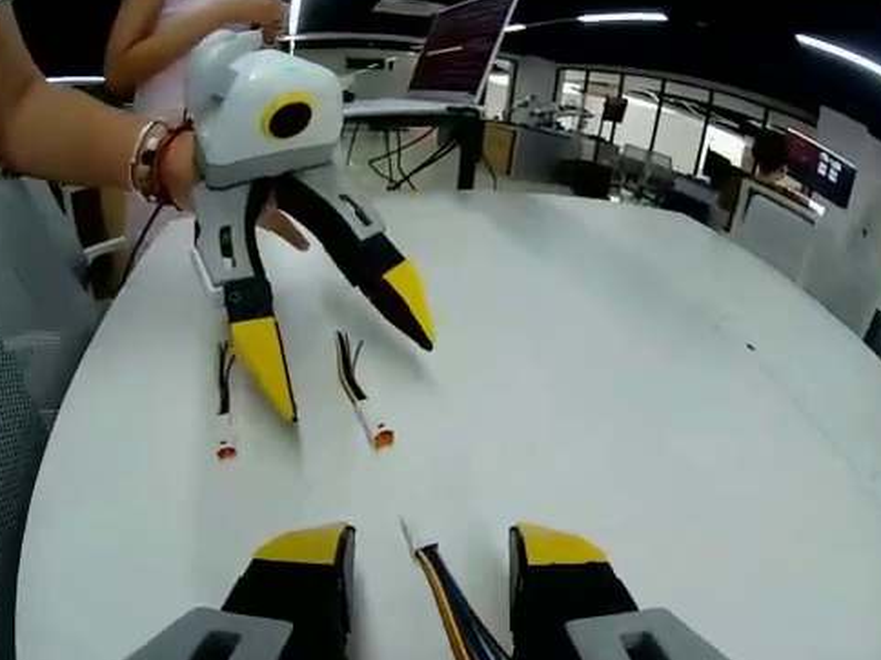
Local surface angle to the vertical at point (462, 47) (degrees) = 15
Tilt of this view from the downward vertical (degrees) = 57
